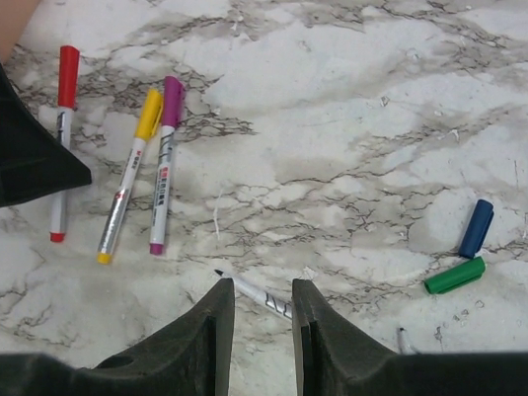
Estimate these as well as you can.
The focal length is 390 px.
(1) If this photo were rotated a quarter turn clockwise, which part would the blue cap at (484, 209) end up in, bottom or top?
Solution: Bottom.
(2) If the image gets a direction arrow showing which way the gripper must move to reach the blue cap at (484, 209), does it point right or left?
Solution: Right.
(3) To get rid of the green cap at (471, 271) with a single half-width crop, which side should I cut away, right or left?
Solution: Right.
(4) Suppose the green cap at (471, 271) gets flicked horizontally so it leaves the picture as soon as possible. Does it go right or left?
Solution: Right.
